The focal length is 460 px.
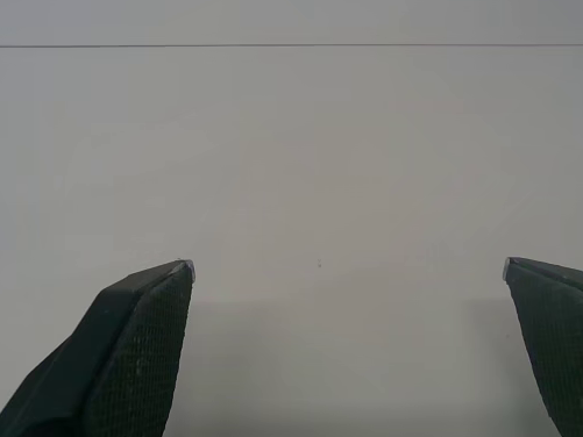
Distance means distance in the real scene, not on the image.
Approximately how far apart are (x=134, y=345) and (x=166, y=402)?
17 millimetres

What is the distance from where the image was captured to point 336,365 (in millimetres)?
103

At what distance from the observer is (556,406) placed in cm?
7.6

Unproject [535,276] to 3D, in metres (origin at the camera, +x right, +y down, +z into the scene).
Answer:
(0.047, 0.011, 0.085)

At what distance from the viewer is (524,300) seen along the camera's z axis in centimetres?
8.9

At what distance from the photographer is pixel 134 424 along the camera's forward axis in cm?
6.8

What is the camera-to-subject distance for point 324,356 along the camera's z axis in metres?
0.104

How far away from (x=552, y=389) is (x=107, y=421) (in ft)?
0.238

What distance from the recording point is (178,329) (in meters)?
0.089

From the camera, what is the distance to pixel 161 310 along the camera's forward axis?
8.1cm

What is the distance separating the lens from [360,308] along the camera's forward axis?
113 mm

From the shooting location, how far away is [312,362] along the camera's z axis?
0.337 feet

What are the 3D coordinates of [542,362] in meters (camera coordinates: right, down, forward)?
(0.046, 0.026, 0.081)

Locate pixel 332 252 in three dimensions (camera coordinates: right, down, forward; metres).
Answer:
(0.011, 0.010, 0.126)

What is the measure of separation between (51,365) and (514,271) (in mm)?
86

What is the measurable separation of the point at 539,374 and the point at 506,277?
2.2 centimetres
